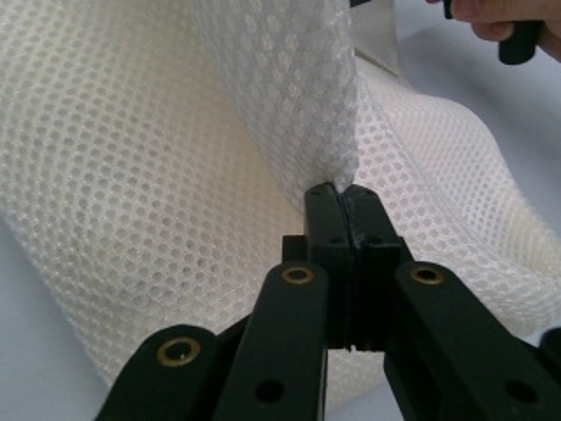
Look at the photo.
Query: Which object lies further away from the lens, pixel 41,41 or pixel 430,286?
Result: Pixel 41,41.
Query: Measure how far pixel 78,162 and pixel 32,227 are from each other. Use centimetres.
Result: 2.7 cm.
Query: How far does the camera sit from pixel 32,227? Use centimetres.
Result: 13.6 cm.
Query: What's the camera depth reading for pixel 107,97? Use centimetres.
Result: 15.4 cm.
